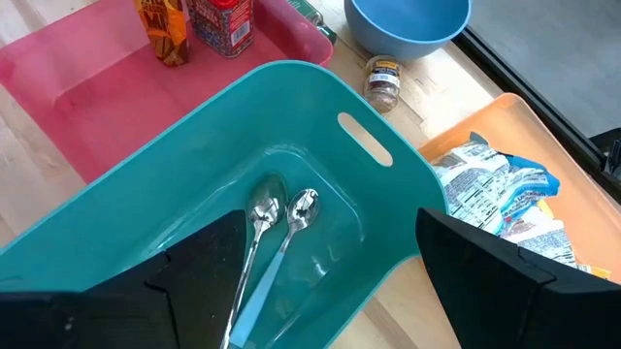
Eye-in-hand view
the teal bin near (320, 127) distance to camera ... 296 mm.
